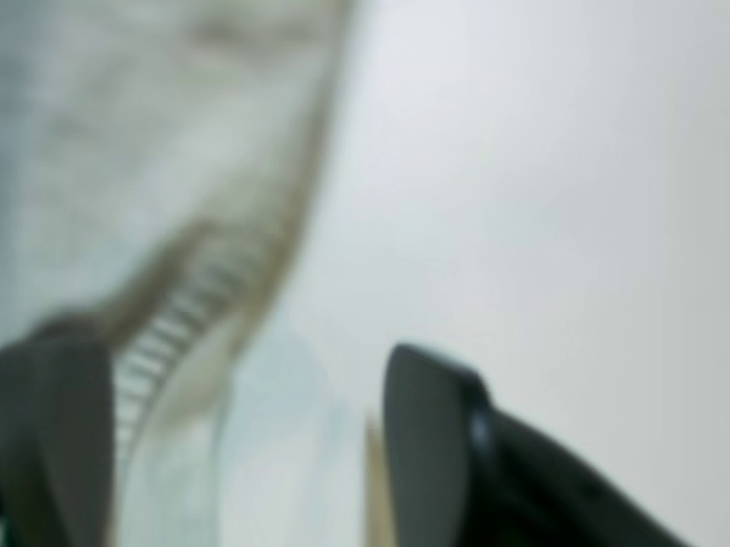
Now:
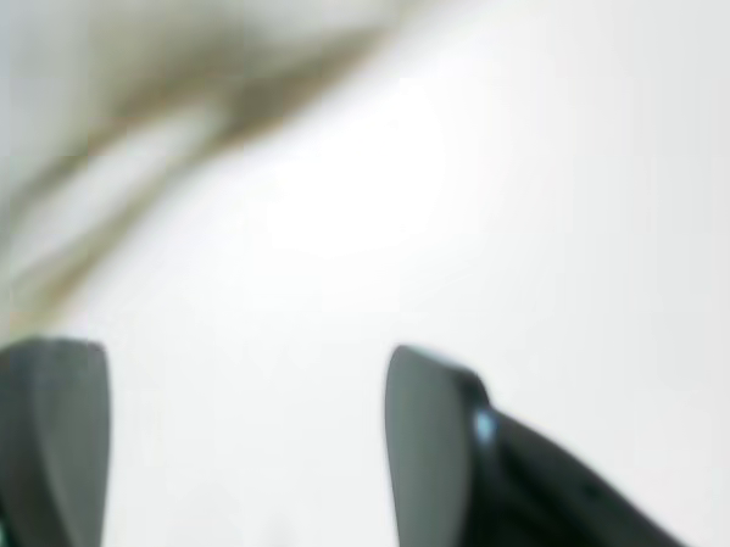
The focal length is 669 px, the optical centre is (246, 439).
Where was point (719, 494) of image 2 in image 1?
out of view
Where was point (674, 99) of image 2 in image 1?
out of view
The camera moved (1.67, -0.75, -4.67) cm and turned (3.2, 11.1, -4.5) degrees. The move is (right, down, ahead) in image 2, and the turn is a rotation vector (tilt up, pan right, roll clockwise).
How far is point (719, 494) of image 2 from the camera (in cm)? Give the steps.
Match in image 1: out of view, so can't triangulate
Depth by eye: about 19.2 cm
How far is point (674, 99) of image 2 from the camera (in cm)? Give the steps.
Match in image 1: out of view, so can't triangulate
Depth by eye: about 18.1 cm
